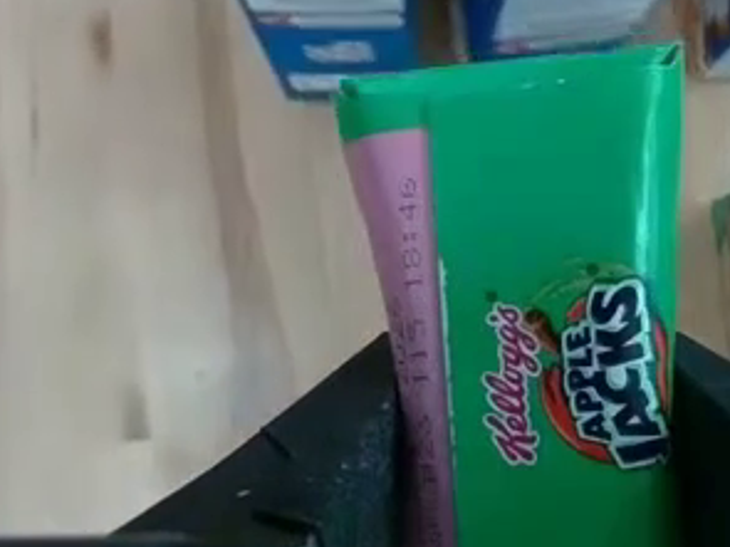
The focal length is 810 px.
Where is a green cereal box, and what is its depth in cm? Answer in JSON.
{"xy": [538, 379], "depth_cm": 8.4}
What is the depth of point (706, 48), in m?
0.266
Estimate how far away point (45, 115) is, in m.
0.304
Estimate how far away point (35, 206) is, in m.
0.299
